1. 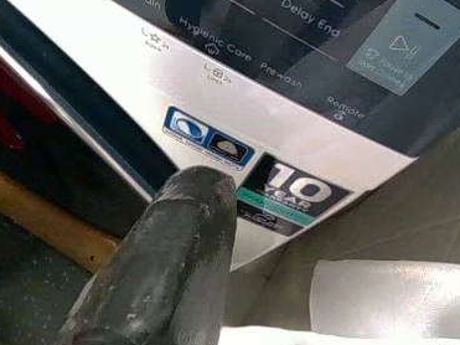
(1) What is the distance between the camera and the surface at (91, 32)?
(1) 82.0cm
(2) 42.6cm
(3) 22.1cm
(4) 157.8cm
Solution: (3)
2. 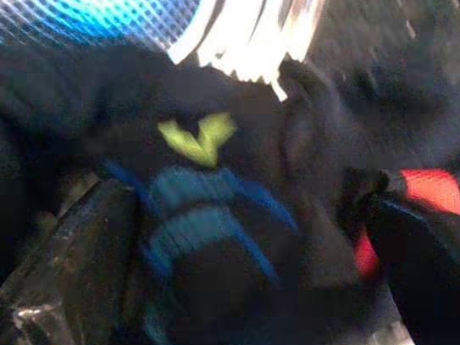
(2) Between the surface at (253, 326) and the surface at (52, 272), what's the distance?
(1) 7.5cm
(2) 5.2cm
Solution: (2)
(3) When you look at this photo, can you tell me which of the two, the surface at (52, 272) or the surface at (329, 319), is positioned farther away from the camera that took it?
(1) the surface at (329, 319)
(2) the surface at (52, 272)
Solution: (1)
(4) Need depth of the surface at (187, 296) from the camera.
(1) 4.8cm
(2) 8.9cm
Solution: (2)
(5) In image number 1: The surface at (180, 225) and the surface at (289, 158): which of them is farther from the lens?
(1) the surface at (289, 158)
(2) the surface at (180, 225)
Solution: (1)
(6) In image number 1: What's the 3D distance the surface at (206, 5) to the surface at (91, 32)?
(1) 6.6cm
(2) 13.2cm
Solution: (1)
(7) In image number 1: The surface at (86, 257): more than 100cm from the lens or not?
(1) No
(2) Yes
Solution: (1)
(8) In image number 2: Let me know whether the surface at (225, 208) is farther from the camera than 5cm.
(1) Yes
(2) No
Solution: (1)
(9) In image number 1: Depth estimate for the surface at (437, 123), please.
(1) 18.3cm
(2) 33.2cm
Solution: (1)
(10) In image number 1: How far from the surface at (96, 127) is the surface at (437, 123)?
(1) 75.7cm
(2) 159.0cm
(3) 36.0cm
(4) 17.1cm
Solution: (4)
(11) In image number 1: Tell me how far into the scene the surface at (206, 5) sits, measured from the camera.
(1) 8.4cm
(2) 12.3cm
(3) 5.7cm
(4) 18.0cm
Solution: (4)
